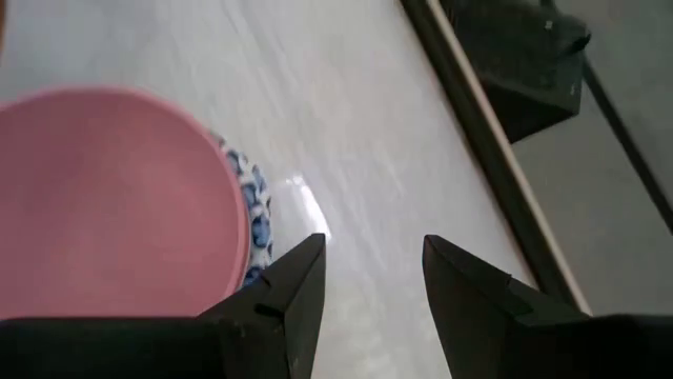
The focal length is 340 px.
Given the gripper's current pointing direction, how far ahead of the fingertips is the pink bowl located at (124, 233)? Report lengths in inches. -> ~3.1 inches.
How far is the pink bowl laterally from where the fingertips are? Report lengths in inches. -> Left 5.3 inches.
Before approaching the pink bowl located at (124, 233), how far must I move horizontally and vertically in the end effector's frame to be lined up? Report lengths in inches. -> Left 5.3 inches, then down 1.4 inches.
